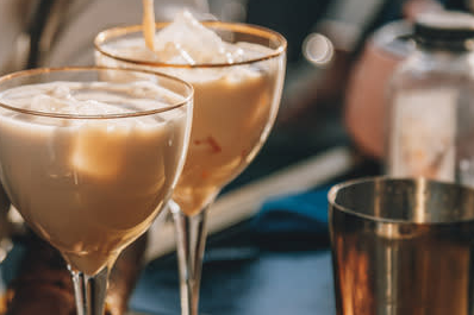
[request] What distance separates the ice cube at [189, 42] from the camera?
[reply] Looks like 80.4 cm.
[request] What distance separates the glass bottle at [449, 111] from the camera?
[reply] Looks like 96.1 cm.
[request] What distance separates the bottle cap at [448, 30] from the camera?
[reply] Looks like 94.2 cm.
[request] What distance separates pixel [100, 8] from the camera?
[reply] Looks like 100.9 cm.
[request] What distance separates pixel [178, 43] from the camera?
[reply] Looks like 80.2 cm.
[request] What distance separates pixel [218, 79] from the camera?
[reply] Looks like 77.5 cm.
